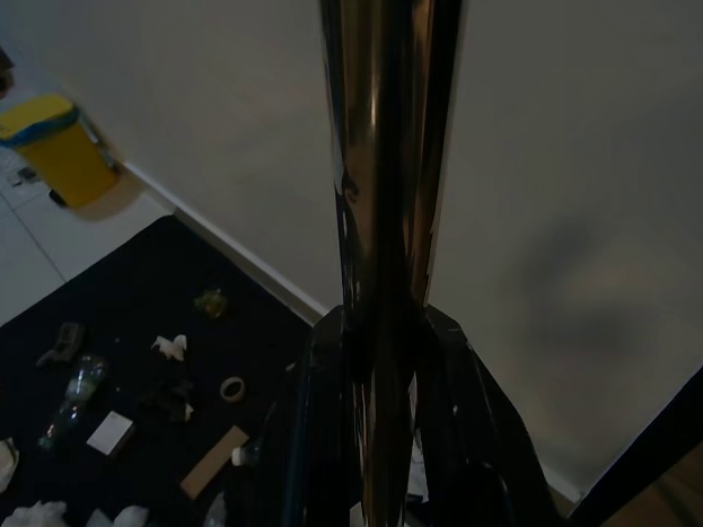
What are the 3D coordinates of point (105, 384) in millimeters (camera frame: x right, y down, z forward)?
(-482, 237, 884)

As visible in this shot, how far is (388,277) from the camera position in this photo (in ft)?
0.26

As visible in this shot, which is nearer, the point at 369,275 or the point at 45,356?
the point at 369,275

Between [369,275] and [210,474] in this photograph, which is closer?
[369,275]

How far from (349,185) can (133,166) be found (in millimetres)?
1313

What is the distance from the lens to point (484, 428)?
0.07 m

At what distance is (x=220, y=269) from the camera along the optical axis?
1020 millimetres

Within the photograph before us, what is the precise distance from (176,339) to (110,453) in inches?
8.97

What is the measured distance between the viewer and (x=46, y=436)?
0.83m

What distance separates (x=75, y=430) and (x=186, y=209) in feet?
1.71

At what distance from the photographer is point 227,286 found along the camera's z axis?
3.247ft

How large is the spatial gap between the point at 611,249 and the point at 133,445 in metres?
0.83

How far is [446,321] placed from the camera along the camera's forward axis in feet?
0.29

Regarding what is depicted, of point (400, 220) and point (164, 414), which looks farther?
point (164, 414)

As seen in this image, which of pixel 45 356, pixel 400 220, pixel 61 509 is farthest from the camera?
pixel 45 356

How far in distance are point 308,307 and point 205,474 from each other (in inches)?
13.20

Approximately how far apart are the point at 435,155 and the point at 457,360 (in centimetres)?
3.4

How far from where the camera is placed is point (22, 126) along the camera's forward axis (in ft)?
3.64

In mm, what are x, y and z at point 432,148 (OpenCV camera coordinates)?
(12, -17, 69)

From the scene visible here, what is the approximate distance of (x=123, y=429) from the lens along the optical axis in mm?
809

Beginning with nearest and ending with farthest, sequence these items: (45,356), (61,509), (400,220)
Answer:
(400,220)
(61,509)
(45,356)

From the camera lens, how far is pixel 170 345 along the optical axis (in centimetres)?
89.0

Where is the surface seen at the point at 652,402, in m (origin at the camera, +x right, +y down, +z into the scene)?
(0.254, 0.117, 0.382)
